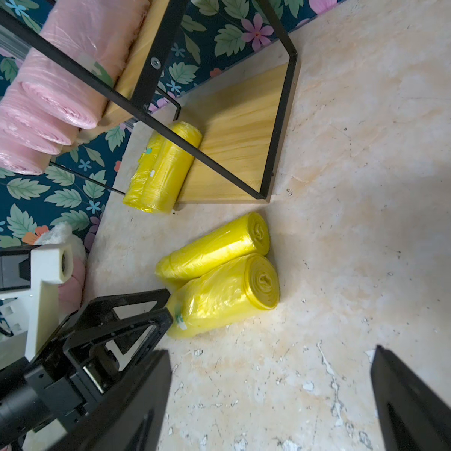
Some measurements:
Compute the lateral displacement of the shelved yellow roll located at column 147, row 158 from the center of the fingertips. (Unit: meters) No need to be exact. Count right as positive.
-0.20

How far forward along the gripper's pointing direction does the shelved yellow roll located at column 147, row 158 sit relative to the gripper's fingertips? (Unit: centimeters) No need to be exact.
36

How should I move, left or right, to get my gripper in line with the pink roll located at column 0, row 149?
left

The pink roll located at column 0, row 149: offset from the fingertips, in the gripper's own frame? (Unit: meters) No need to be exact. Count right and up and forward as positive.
(-0.27, 0.03, 0.19)

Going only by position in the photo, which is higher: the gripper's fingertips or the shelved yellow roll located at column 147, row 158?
The shelved yellow roll located at column 147, row 158

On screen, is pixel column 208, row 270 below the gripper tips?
Nope

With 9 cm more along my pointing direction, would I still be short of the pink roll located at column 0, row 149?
Yep

